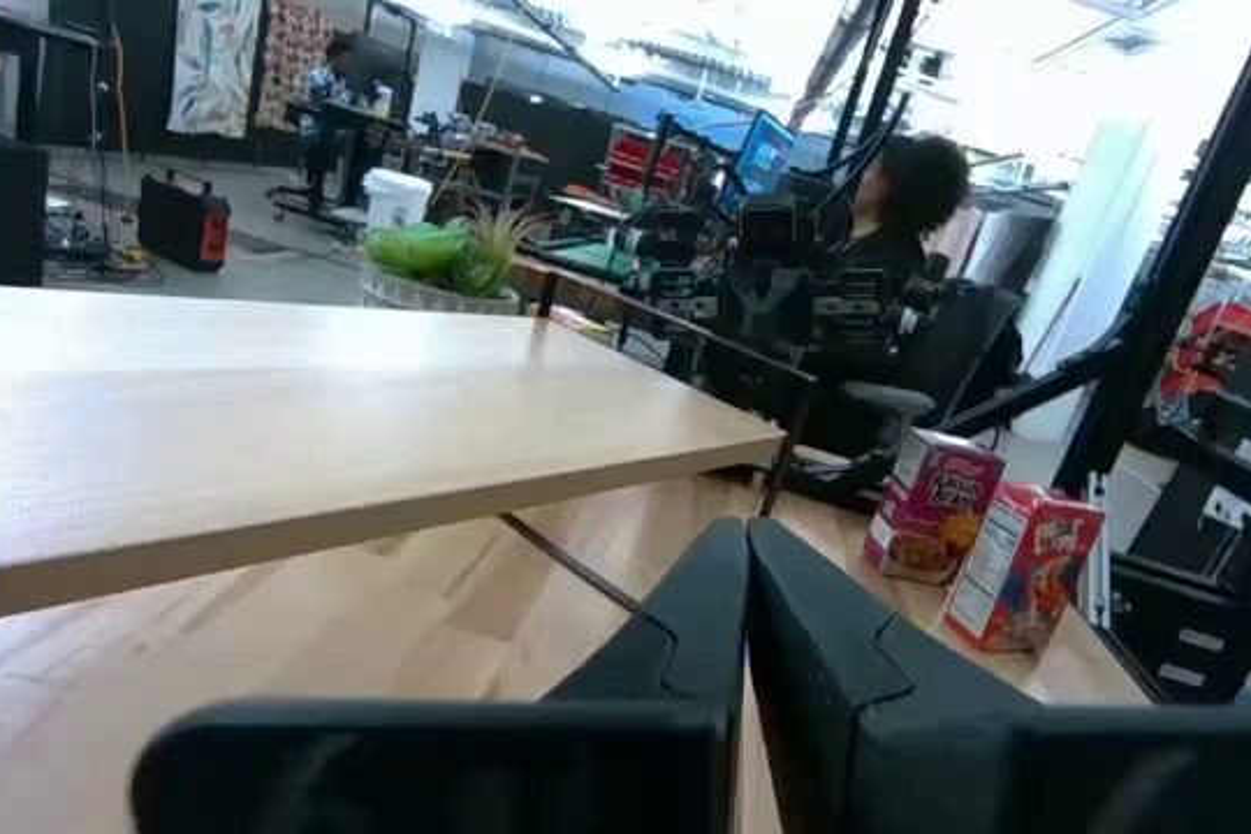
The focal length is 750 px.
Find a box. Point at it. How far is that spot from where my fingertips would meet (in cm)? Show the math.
Where the fingertips would meet: pixel (752, 554), depth ≈ 11.0 cm
Box: pixel (944, 478), depth ≈ 61.5 cm
Forward = object depth - fingertip depth = 61.5 - 11.0 = 50.5 cm
Right of the fingertips ≈ 20.4 cm
Down from the fingertips ≈ 2.6 cm
Total distance = sqrt(forward^2 + right^2 + down^2) = sqrt(50.5^2 + 20.4^2 + 2.6^2) = 54.5 cm
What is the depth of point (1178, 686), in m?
0.781
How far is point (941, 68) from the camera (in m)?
4.298
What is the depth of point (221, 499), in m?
0.189
